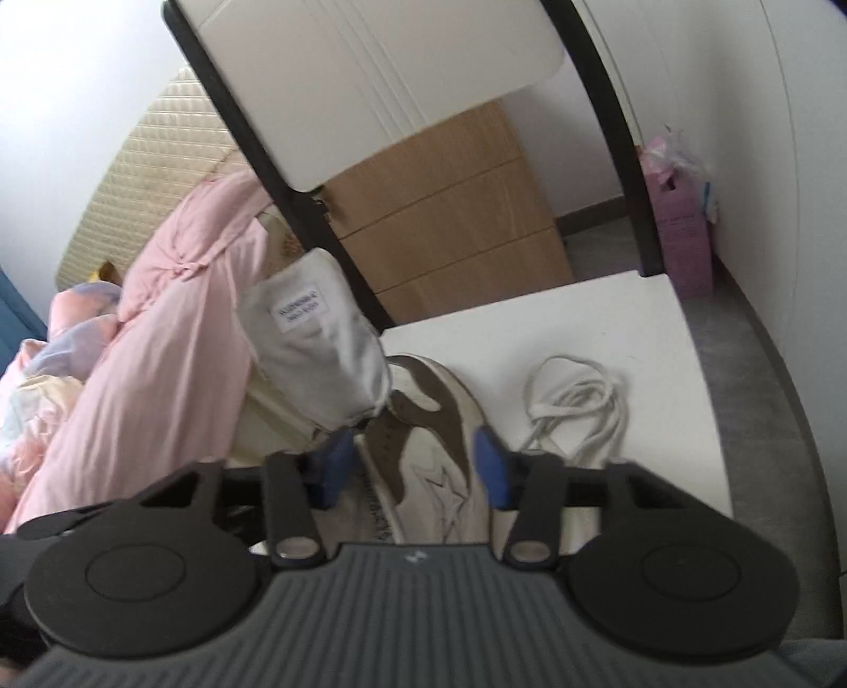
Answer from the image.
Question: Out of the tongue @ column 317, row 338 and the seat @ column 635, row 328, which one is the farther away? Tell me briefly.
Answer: The farther one is the seat.

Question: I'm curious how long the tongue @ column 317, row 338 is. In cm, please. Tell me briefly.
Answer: 10.3 cm, roughly.

